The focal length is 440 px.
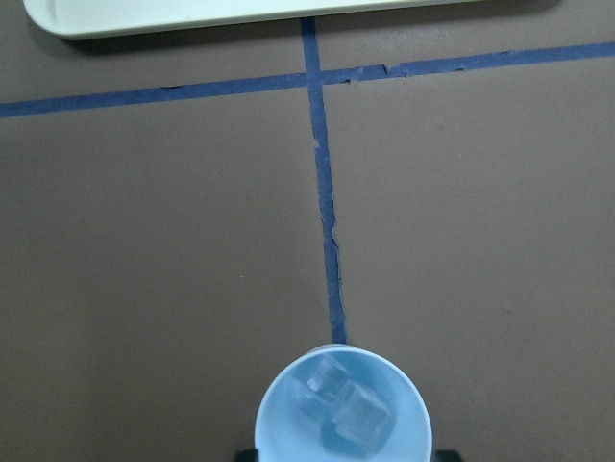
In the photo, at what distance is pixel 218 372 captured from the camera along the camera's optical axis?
27.9 cm

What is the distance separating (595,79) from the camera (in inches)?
11.61

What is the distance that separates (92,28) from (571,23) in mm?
321

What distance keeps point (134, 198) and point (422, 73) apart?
20.8 centimetres

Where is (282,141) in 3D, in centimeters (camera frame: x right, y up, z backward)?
(-1.8, 5.8, -29.4)

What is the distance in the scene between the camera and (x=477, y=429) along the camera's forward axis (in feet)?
0.896

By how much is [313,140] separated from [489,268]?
140 mm

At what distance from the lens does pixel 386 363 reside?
198 mm

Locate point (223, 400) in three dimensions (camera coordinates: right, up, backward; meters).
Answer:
(-0.053, -0.107, -0.277)

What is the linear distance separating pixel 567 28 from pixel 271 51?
0.201 meters

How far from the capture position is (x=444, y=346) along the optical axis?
0.279 metres

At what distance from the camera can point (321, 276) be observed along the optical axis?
0.284 metres

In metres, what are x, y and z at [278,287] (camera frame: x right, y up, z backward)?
(-0.019, -0.037, -0.284)

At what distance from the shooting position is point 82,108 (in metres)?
0.298

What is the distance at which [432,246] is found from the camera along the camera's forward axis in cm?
28.5

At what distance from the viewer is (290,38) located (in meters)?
0.301

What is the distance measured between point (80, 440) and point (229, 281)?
134 mm

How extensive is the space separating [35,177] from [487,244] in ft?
0.982
